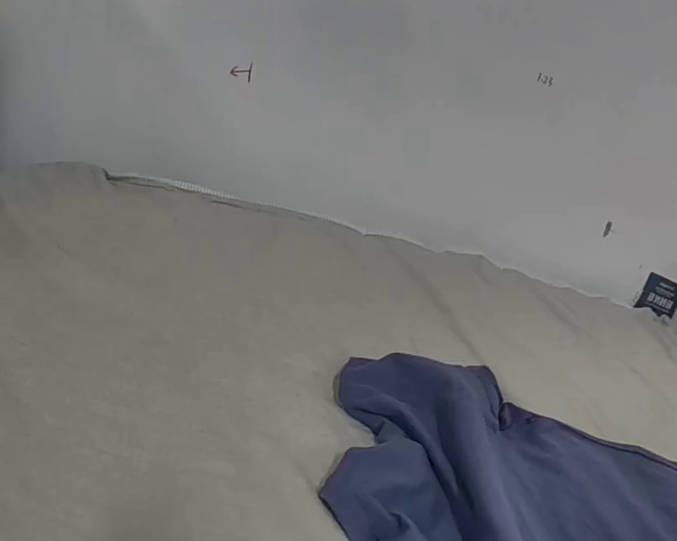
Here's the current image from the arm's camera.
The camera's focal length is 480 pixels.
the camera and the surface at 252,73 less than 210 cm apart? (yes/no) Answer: yes
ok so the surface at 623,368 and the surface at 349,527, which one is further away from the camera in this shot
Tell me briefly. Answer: It would be the surface at 623,368.
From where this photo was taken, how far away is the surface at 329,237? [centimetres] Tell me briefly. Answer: Looks like 84.9 cm.
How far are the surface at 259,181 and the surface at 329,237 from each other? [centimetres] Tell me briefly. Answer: About 31.3 cm.
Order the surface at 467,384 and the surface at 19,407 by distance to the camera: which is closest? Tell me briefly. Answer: The nearer one is the surface at 19,407.
